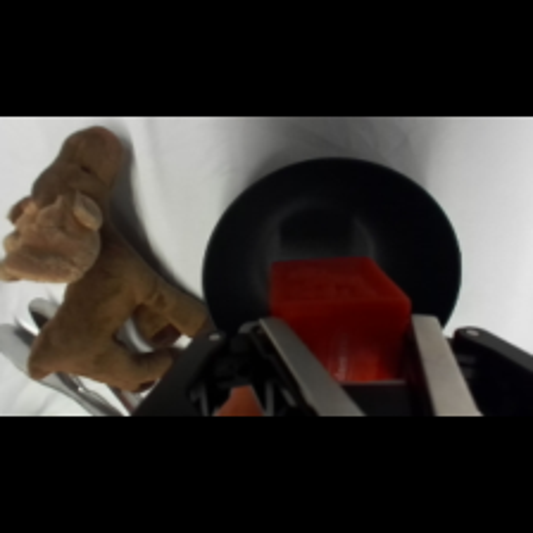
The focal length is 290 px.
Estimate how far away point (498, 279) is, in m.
0.243
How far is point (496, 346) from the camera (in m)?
0.099
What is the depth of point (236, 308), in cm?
22.9
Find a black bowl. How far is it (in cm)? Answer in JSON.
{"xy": [320, 208], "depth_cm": 22.9}
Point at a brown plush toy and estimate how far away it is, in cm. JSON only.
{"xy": [65, 234], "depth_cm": 17.3}
